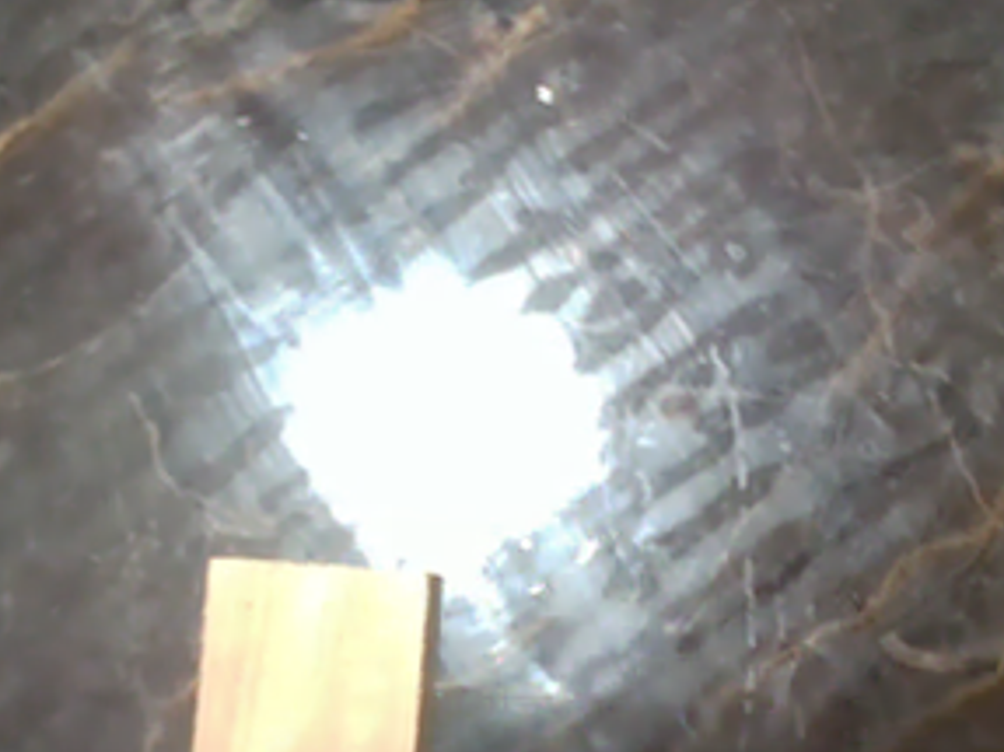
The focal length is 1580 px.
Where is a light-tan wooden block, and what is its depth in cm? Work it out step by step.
Position in the image: (316, 631)
Endpoints: (199, 669), (422, 689)
Apparent size = √((422 - 199)² + (689 - 669)²) = 224 px
Real size ≈ 2.9 cm
Depth = focal length · real size / apparent size = 1580 · 2.9 / 224 = 20.5 cm
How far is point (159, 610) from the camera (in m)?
0.236
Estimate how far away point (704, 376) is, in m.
0.233
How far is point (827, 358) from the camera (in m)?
0.232
